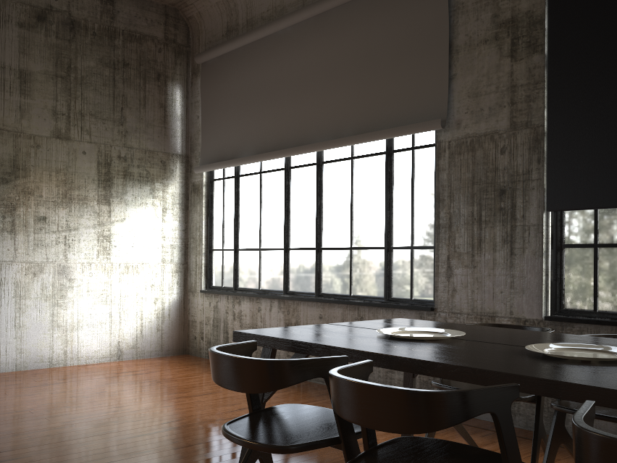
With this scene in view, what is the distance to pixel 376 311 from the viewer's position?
6892 mm

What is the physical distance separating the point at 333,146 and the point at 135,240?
358cm

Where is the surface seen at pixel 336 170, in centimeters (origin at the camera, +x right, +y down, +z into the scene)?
(33, -71, 760)

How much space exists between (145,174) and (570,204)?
6128 mm

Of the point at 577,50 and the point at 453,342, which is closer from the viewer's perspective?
the point at 453,342

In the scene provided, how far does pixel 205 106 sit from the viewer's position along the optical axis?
955 centimetres

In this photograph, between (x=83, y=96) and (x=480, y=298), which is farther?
(x=83, y=96)

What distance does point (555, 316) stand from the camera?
533cm

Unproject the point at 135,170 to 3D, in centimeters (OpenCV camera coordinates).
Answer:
(-250, -88, 930)

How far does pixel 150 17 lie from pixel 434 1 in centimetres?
482

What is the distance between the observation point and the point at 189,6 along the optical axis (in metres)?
9.67

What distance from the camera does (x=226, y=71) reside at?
9132 mm

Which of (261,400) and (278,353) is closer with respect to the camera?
(261,400)

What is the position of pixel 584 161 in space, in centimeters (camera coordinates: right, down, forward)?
(225, -57, 528)

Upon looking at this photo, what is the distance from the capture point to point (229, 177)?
9.25m

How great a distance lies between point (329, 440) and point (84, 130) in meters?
7.01

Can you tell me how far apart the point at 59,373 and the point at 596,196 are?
645cm

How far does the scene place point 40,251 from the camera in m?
8.37

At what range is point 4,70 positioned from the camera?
8163 mm

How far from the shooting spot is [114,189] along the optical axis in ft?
29.8

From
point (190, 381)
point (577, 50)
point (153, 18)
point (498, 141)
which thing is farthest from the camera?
point (153, 18)

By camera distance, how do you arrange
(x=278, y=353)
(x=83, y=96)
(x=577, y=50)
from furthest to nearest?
(x=83, y=96) > (x=278, y=353) > (x=577, y=50)

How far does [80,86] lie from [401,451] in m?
7.53
